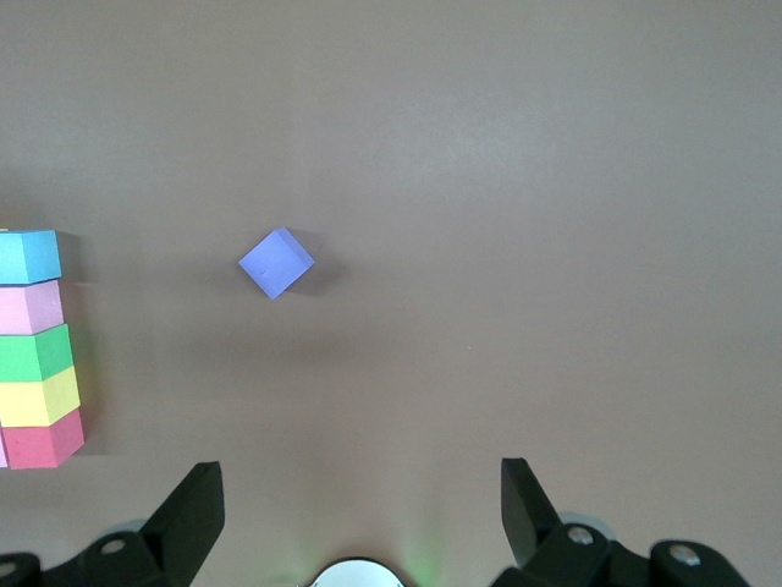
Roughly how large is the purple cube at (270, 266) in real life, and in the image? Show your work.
True size ≈ 7.0 cm
Edges: (255, 280), (298, 242)
Apparent size = sqrt((298 - 255)^2 + (280 - 242)^2) = 57 px
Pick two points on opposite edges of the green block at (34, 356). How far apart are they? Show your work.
True size ≈ 5.8 cm
Edges: (30, 335), (39, 381)
Apparent size = sqrt((39 - 30)^2 + (381 - 335)^2) = 47 px
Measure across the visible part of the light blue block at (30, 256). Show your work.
True size ≈ 6.4 cm
Edges: (30, 231), (30, 284)
Apparent size = 284 - 231 = 53 px
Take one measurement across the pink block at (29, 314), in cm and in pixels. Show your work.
True size ≈ 5.7 cm
Edges: (27, 287), (32, 333)
Apparent size = sqrt((32 - 27)^2 + (333 - 287)^2) = 46 px
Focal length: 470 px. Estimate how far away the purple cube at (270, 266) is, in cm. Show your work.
Depth = focal length * true size / apparent size = 470 * 7.0 / 57 = 57.7 cm
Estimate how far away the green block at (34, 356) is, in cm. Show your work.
Depth = focal length * true size / apparent size = 470 * 5.8 / 47 = 58.0 cm
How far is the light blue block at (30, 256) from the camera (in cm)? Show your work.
Depth = focal length * true size / apparent size = 470 * 6.4 / 53 = 56.8 cm
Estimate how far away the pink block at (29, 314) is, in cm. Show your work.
Depth = focal length * true size / apparent size = 470 * 5.7 / 46 = 58.2 cm
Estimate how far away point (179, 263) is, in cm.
61.8
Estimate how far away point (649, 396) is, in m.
0.66
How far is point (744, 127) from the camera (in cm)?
58.9
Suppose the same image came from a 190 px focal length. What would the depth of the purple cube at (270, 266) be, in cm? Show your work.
Depth = focal length * true size / apparent size = 190 * 7.0 / 57 = 23.3 cm
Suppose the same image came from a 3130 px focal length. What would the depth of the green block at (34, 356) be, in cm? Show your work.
Depth = focal length * true size / apparent size = 3130 * 5.8 / 47 = 386.3 cm
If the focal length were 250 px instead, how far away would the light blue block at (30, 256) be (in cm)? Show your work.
Depth = focal length * true size / apparent size = 250 * 6.4 / 53 = 30.2 cm
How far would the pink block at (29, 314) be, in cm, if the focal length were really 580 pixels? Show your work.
Depth = focal length * true size / apparent size = 580 * 5.7 / 46 = 71.9 cm
